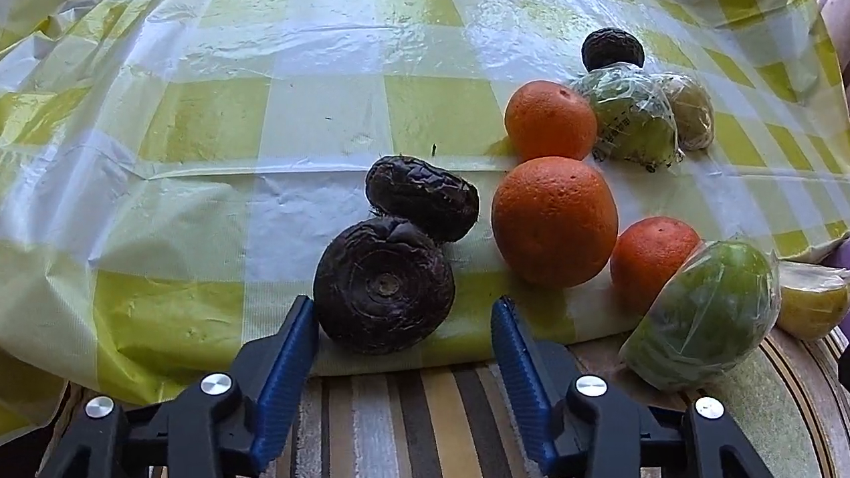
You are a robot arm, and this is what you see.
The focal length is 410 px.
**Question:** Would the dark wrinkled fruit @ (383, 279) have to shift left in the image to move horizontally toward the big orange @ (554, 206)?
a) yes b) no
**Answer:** b)

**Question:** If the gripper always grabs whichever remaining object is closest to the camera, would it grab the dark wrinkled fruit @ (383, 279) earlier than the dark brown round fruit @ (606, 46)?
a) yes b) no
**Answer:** a)

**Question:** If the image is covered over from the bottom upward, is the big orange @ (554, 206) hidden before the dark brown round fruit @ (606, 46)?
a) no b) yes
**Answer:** b)

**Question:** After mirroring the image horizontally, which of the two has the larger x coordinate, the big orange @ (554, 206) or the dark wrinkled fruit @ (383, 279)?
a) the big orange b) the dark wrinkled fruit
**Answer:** b)

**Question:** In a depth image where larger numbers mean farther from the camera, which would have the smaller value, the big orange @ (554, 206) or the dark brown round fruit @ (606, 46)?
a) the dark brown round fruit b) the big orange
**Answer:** b)

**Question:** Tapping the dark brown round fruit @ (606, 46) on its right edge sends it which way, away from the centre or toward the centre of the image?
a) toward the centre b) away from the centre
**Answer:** a)

